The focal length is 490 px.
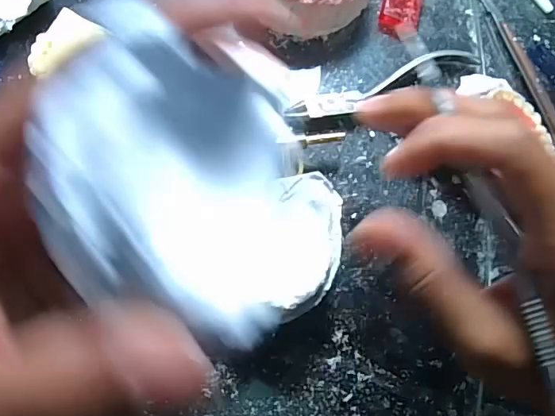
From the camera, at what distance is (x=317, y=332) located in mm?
234

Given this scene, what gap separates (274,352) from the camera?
0.231 m

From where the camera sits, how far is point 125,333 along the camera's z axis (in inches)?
3.05

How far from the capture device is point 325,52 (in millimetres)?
267

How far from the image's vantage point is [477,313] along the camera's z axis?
0.482 feet

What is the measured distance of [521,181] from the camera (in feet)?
0.419
